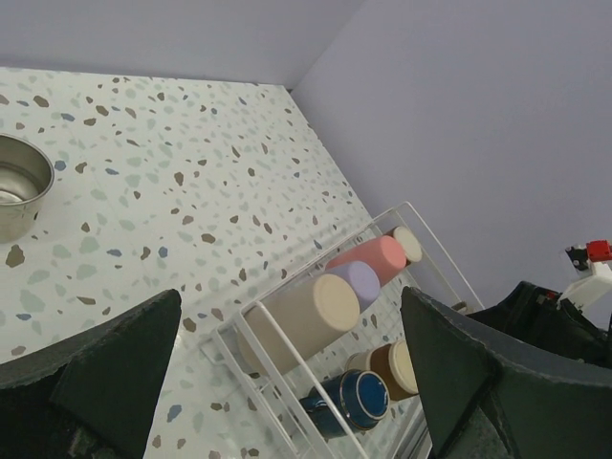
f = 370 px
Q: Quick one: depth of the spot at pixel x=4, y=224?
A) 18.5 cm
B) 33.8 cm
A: B
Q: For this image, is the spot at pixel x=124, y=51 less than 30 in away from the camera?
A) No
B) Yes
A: B
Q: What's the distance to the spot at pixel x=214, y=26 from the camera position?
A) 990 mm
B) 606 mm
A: B
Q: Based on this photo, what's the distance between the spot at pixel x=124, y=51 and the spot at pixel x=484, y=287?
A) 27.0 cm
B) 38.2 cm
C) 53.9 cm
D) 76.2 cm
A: D
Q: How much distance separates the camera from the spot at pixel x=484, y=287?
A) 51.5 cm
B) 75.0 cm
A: B
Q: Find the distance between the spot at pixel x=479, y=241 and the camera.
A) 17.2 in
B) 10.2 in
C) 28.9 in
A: C
